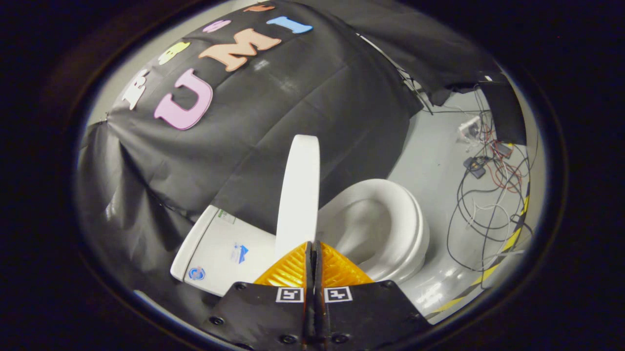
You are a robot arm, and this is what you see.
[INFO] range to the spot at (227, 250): 35.6 centimetres
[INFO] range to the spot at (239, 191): 67.6 centimetres
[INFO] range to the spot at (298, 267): 9.7 centimetres
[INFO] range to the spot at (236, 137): 59.1 centimetres
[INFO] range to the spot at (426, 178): 63.4 centimetres
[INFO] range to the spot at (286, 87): 56.1 centimetres
